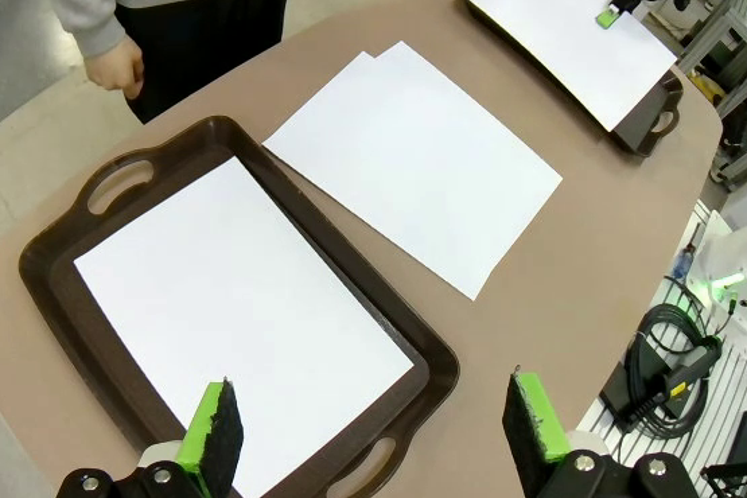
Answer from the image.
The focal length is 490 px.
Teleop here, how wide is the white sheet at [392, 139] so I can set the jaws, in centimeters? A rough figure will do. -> The white sheet at [392, 139]: about 30cm.
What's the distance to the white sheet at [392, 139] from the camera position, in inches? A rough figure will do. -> Somewhere near 23in.
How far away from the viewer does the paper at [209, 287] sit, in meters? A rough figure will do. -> It's 0.46m away.
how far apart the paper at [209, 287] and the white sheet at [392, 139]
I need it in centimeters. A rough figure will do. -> approx 28cm
